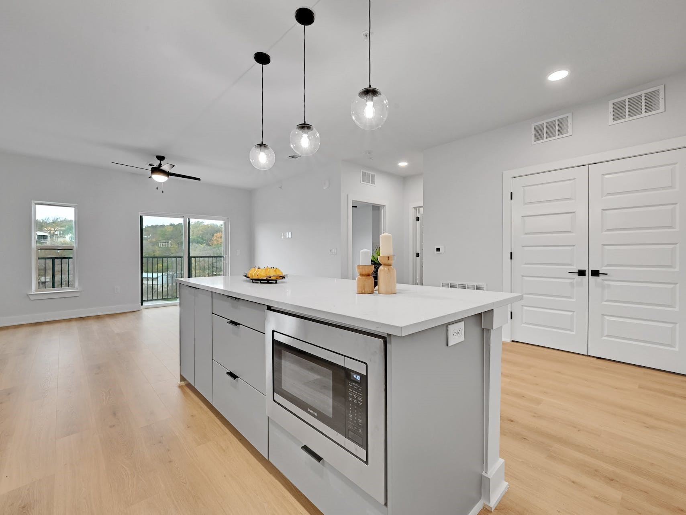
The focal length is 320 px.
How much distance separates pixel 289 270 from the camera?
645 cm

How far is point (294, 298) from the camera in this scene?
1484mm

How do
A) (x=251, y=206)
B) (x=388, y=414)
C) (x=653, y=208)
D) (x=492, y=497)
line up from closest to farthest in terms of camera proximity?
(x=388, y=414) → (x=492, y=497) → (x=653, y=208) → (x=251, y=206)

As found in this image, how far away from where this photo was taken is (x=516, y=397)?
232 centimetres

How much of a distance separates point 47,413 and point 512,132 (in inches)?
193

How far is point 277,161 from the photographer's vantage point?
5.37 m

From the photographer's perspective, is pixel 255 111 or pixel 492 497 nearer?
pixel 492 497

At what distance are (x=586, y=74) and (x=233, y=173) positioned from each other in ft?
18.0

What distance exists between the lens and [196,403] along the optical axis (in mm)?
2372

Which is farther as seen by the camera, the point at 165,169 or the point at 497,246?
the point at 165,169

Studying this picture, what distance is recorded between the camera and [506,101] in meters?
3.10

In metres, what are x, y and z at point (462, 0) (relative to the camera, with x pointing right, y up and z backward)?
(0.72, 1.55, -1.90)

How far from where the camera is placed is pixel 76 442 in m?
1.90

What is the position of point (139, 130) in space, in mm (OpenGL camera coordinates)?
(-2486, 1562, -4005)

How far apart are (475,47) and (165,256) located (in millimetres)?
6521

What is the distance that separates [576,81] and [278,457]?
143 inches

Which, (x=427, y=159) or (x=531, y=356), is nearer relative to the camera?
(x=531, y=356)

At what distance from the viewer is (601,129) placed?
3002 mm

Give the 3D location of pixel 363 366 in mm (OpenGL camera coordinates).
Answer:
(68, -352, -1023)

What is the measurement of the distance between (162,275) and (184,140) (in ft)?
11.1

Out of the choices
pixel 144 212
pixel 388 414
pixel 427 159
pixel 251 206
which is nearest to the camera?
pixel 388 414

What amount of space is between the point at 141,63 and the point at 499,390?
3.34 metres

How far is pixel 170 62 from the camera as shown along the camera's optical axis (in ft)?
8.46
